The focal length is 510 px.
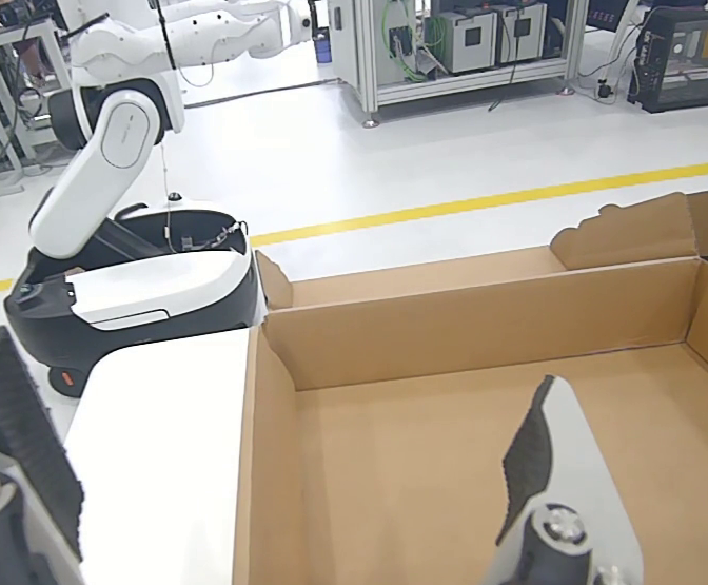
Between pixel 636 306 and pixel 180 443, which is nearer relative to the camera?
pixel 180 443

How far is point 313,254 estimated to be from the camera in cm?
197.5

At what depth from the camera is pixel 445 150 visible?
2.641m

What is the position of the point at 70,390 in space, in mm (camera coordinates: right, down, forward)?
(-820, 277, 1333)

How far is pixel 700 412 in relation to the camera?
1.120 ft

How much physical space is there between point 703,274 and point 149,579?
0.418 meters

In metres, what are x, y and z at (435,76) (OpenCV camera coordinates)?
(0.458, -1.233, 3.125)

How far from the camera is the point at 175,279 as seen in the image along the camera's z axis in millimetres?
1294

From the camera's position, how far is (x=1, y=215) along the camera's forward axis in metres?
2.620

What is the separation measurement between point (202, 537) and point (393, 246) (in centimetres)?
173.5

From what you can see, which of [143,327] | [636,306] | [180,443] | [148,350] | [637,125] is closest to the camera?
[180,443]

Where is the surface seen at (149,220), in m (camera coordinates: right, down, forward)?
(-0.645, -0.232, 1.551)

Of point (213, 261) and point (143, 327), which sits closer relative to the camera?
point (143, 327)

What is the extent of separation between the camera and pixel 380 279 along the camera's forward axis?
2.042 ft

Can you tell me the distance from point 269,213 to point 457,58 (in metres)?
1.502

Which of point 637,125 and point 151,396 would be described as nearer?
point 151,396

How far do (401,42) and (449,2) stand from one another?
0.443 m

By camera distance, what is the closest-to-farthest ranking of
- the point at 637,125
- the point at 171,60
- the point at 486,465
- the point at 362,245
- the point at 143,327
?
the point at 486,465 → the point at 171,60 → the point at 143,327 → the point at 362,245 → the point at 637,125

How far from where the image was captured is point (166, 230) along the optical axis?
1.552 m

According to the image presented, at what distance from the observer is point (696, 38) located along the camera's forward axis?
270.7 centimetres

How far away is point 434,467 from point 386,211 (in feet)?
6.358

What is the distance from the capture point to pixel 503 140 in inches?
104.81

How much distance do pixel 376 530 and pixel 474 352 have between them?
15.7cm
